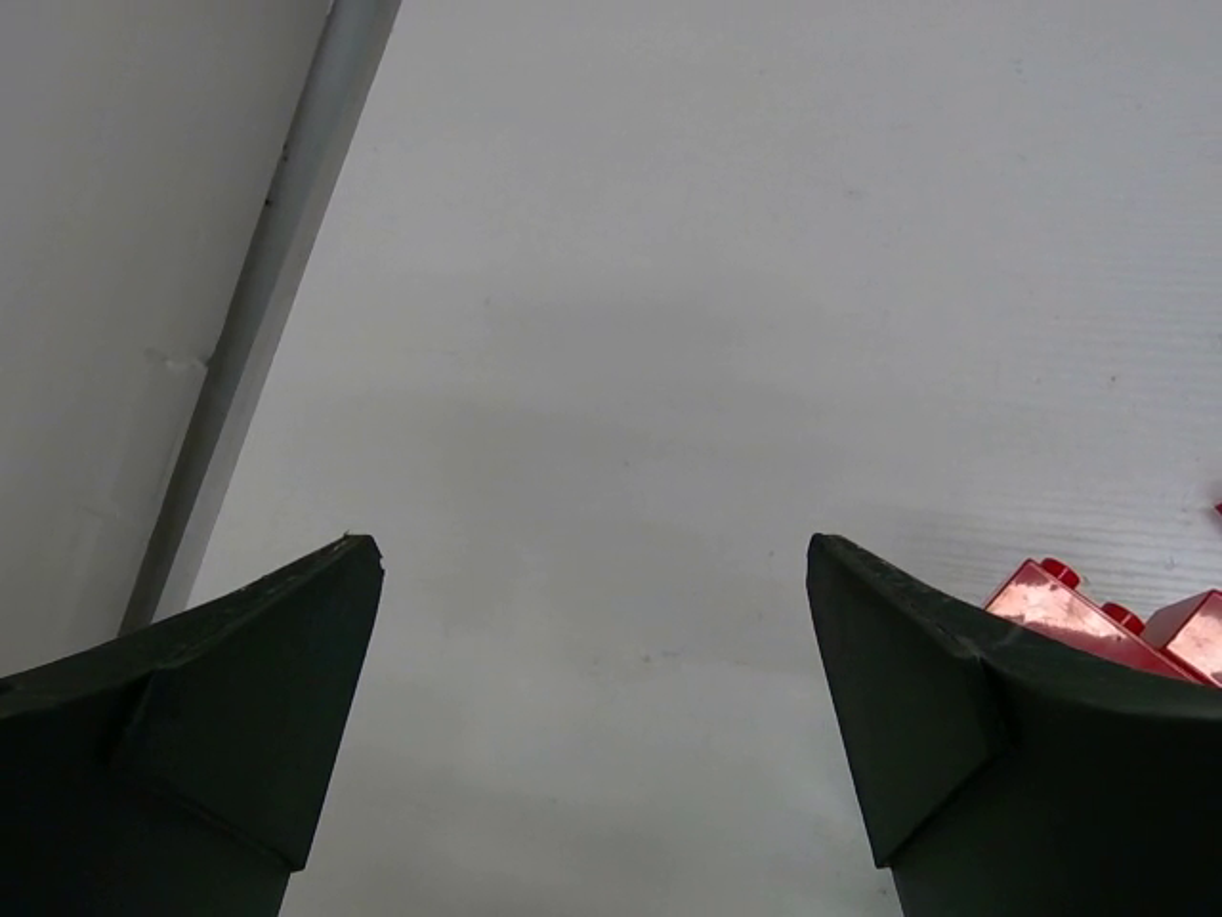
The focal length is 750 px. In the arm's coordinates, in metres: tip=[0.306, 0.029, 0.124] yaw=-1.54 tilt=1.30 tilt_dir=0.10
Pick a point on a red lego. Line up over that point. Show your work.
Red lego: pixel (1070, 608)
Where the gripper would land: (685, 644)
Error right in the picture ≈ 0.100 m
Error up in the picture ≈ -0.007 m, after correcting for the viewing angle (in raw pixels, the point is above the landing spot)
Picture right, in the arm's axes = (cos(yaw), sin(yaw)) = (cos(-1.54), sin(-1.54)) = (0.031, -1.000)
Picture up, in the arm's axes = (-sin(yaw), cos(yaw)) = (1.000, 0.031)
Move = error right × picture right + error up × picture up = 0.100 × (0.031, -1.000) + (-0.007) × (1.000, 0.031) = (-0.004, -0.100) m
Target = tip + move = (0.306, 0.029) + (-0.004, -0.100) = (0.302, -0.071) m
Length of the move = √((-0.004)² + (-0.100)²) = 0.100 m
Already lined up (within 0.02 m)? 0.100 ≥ 0.02, so no
